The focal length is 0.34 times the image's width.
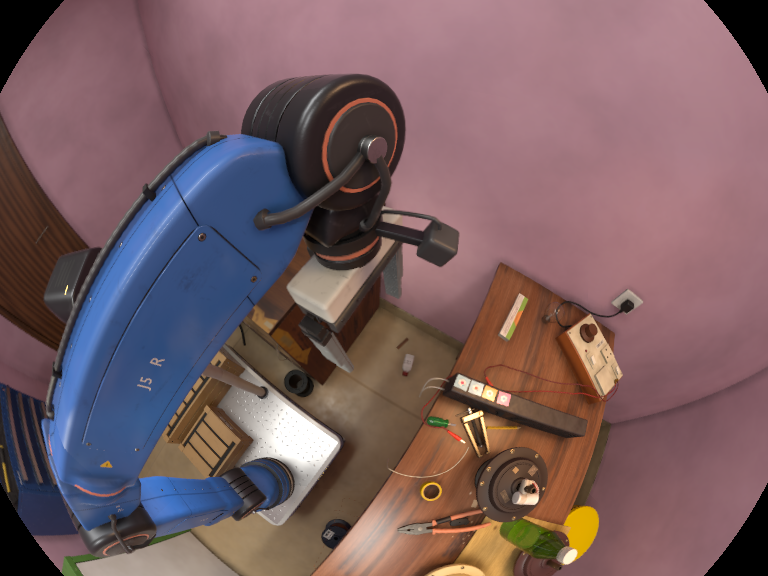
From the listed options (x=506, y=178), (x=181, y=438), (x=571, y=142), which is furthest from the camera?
(x=181, y=438)

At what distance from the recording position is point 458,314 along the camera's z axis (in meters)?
1.163

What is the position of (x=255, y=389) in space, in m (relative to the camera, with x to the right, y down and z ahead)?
(-0.517, 0.408, 0.901)

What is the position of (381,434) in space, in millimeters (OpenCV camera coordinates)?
(-13, 747, 1180)

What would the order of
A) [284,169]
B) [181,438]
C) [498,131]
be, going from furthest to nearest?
[181,438] > [498,131] > [284,169]

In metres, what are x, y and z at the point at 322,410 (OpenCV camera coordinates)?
(-0.322, 0.641, 1.228)

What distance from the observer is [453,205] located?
734 millimetres

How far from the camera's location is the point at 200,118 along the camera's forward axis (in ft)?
3.391

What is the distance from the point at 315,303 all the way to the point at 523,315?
678 mm

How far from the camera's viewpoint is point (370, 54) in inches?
18.48

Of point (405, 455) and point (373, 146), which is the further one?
point (405, 455)

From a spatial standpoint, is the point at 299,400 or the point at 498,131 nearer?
the point at 498,131

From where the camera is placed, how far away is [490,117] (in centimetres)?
46.9

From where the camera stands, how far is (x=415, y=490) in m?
0.452

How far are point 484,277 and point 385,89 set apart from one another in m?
0.859

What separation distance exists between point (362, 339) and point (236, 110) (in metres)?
1.370

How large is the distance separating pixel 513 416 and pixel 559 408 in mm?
198

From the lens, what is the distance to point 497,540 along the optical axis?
36.5cm

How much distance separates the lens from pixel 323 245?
188 millimetres

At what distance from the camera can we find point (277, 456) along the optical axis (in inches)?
34.16

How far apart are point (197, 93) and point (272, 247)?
1589 millimetres

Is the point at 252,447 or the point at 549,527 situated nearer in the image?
the point at 549,527

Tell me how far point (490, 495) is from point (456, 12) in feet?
3.212
